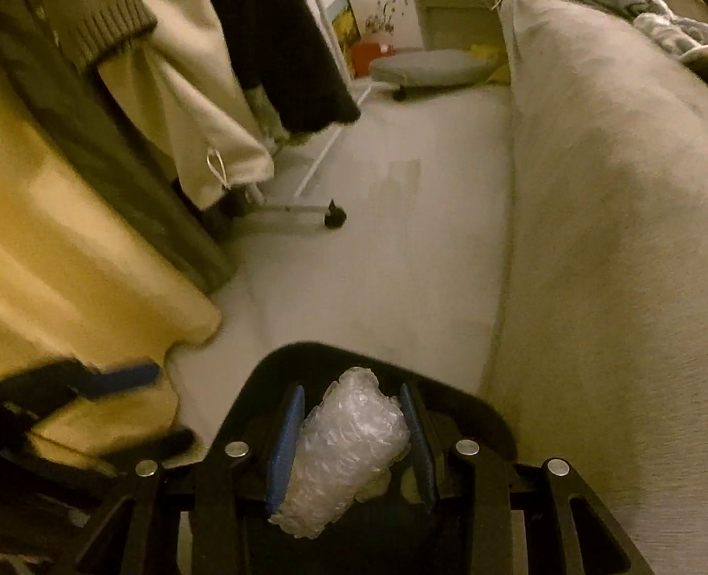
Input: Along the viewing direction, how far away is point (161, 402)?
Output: 0.517 m.
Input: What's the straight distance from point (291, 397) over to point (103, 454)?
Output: 0.086 m.
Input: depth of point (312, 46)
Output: 0.316 m.
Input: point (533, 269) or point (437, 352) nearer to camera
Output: Point (533, 269).
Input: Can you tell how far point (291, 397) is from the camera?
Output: 0.104 m.
